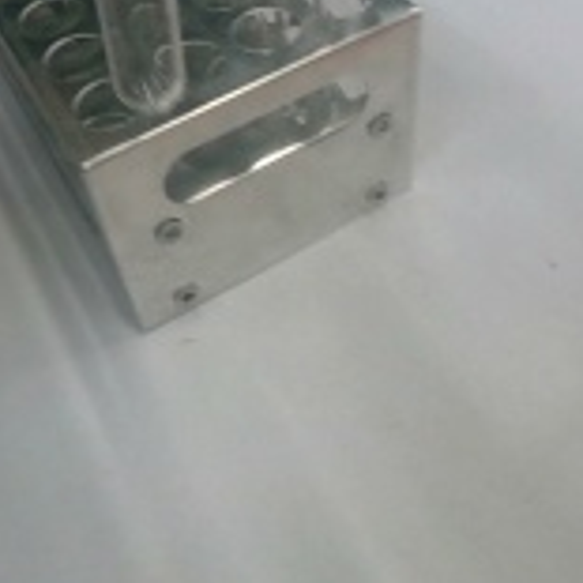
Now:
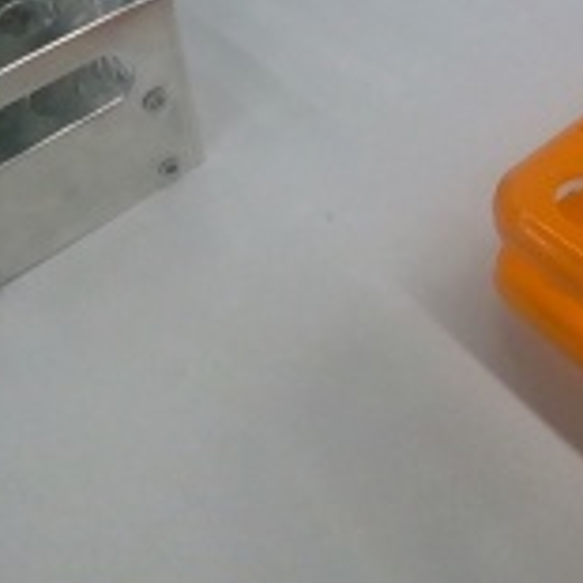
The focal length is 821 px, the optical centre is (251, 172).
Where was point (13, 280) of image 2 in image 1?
[210, 299]
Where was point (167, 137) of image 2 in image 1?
[384, 162]
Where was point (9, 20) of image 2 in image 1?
[247, 33]
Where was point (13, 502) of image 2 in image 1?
[222, 545]
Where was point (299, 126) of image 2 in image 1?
[512, 158]
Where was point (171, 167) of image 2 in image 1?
[378, 193]
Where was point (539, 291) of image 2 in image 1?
out of view
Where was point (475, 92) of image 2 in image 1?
out of view
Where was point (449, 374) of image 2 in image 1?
out of view
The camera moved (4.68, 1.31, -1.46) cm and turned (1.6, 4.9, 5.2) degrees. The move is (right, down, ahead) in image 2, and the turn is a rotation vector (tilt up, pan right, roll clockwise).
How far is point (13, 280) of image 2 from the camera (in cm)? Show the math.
Same point in image 1: (210, 299)
Lens distortion: small
With the camera's turn undone = (210, 299) rotated by (-1.6, -4.9, -5.2) degrees = (152, 330)
Shift in x = 152 - 13 = 139 px
Pixels from centre = 152 - 251 = -99 px
Depth = (focal length * move right - pixels from centre * move ahead) / shift = (821 * 4.68 - (-99) * (-1.46)) / 139 = (3842.28 - 144.54) / 139 = 3697.74 / 139 = 26.6 cm
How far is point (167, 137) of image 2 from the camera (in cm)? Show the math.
Same point in image 1: (384, 162)
Lens distortion: small
With the camera's turn undone = (384, 162) rotated by (-1.6, -4.9, -5.2) degrees = (312, 176)
Shift in x = 312 - 167 = 145 px
Pixels from centre = 312 - 251 = 61 px
Depth = (focal length * move right - pixels from centre * move ahead) / shift = (821 * 4.68 - 61 * (-1.46)) / 145 = (3842.28 - (-89.06)) / 145 = 3931.34 / 145 = 27.1 cm
